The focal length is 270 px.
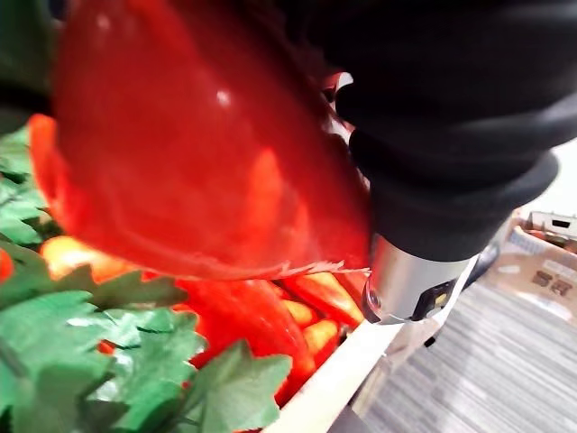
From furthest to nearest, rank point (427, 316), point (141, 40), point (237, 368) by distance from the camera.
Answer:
point (237, 368) → point (427, 316) → point (141, 40)

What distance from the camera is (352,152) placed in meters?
0.073

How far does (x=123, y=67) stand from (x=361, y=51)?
0.040 metres

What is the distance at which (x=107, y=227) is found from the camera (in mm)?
56

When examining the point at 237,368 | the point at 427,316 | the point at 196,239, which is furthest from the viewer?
the point at 237,368

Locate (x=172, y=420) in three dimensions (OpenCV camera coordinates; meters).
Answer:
(-0.057, 0.091, 0.125)

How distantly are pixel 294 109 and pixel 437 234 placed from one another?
0.049 meters

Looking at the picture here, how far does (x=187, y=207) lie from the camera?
0.056 metres

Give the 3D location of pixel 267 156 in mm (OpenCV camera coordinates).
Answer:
(-6, -15, 59)

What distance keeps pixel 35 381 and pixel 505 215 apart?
0.626ft

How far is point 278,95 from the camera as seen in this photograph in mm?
56

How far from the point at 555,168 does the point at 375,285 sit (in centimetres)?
5.9

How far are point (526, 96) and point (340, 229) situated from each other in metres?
0.050

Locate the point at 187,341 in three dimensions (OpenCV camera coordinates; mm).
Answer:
(-63, 68, 157)

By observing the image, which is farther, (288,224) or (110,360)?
(110,360)

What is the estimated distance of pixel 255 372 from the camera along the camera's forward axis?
0.296 ft

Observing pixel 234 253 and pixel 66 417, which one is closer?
pixel 234 253

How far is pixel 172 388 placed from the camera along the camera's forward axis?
0.135 meters

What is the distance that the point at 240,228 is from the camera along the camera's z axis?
0.065 metres

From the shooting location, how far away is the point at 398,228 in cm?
7.8

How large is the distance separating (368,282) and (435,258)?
29 mm

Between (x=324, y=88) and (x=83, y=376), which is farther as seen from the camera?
(x=83, y=376)

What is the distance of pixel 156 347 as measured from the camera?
5.91 inches
